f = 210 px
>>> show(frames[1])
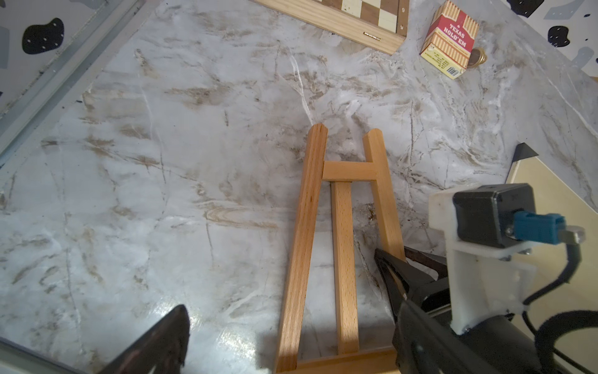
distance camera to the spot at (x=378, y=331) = 23.8 cm.
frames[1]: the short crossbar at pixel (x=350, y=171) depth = 22.5 cm.
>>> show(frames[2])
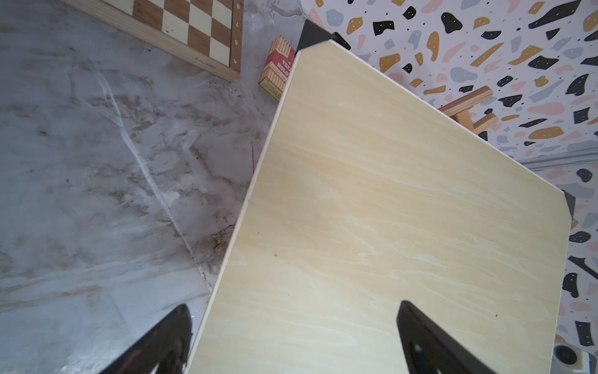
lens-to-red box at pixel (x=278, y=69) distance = 34.7 cm.
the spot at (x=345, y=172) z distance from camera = 17.7 cm.
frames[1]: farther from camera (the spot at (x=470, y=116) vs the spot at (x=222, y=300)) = The spot at (x=470, y=116).
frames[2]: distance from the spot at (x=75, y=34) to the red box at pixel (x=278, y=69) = 23.9 cm.
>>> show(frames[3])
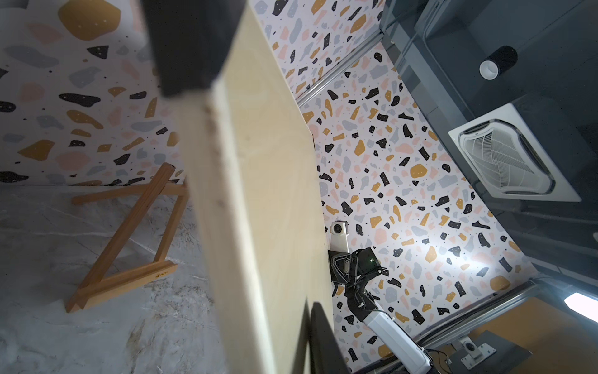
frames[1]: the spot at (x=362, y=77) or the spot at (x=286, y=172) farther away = The spot at (x=362, y=77).
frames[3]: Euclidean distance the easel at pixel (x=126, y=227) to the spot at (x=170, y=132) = 29.2 cm.
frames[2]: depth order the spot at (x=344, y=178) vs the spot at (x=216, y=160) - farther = The spot at (x=216, y=160).
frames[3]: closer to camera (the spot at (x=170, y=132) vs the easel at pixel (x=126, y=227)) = The easel at pixel (x=126, y=227).
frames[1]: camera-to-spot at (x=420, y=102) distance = 30.0 cm.
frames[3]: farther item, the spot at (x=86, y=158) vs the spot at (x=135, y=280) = The spot at (x=86, y=158).
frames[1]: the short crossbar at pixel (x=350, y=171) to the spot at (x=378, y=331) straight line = 17.2 cm.
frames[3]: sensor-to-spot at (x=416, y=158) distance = 74.8 cm.
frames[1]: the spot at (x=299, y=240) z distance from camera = 20.5 cm.
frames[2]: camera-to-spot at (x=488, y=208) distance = 23.0 cm.
